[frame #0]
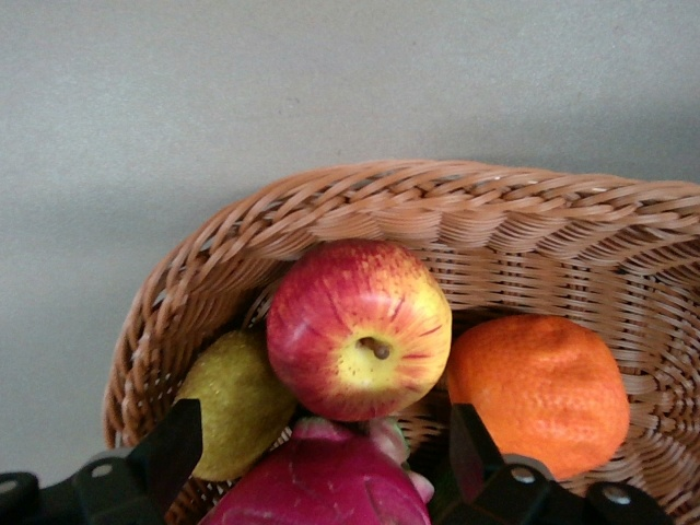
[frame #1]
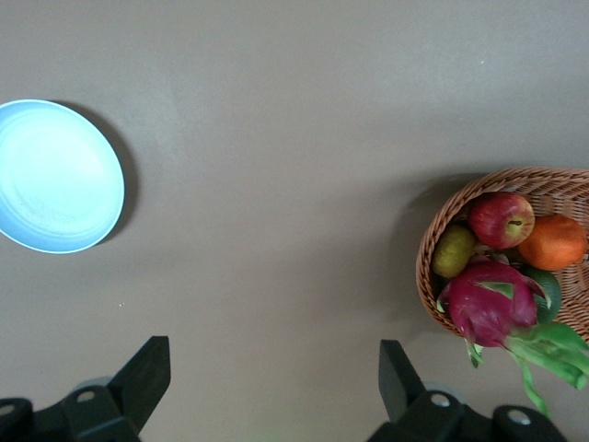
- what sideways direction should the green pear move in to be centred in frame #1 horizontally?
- Left.
